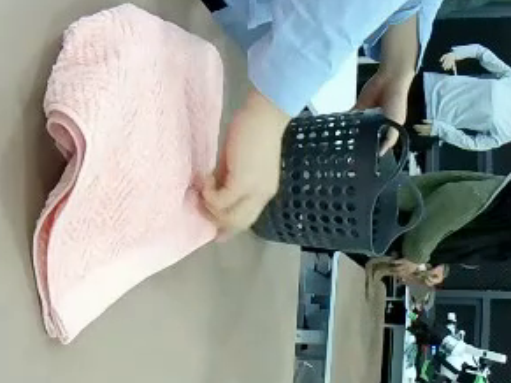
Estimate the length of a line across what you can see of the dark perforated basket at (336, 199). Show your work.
Actual size ≈ 20.7 cm
Edge pixels: (334, 250), (351, 113)
Apparent size = sqrt((351 - 334)^2 + (250 - 113)^2) = 138 px
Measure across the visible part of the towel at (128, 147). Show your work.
Actual size ≈ 27.0 cm
Edge pixels: (121, 293), (136, 7)
Apparent size = sqrt((136 - 121)^2 + (293 - 7)^2) = 286 px
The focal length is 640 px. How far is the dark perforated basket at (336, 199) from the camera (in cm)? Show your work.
Depth = focal length * actual size / apparent size = 640 * 20.7 / 138 = 96.0 cm
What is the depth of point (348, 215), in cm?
89.7
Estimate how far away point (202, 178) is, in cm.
70.1
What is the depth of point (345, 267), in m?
2.282
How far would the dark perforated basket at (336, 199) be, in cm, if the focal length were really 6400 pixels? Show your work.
Depth = focal length * actual size / apparent size = 6400 * 20.7 / 138 = 960.0 cm
